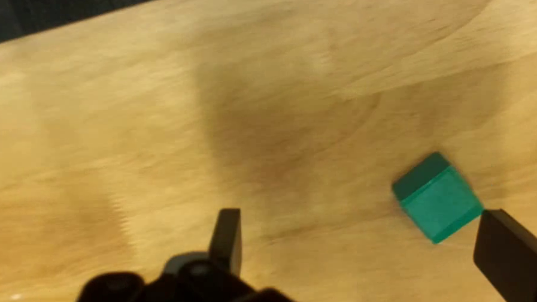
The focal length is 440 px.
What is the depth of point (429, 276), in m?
0.274
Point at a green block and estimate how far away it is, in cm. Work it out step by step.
Location: (436, 196)
Edge pixels: (413, 168), (460, 228)
Size in the image = sqrt((460 - 413)^2 + (228 - 168)^2) = 76 px
Actual size: about 4.1 cm
Depth = focal length * actual size / size in the image = 440 * 4.1 / 76 = 23.7 cm
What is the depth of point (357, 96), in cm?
23.7
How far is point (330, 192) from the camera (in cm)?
25.6
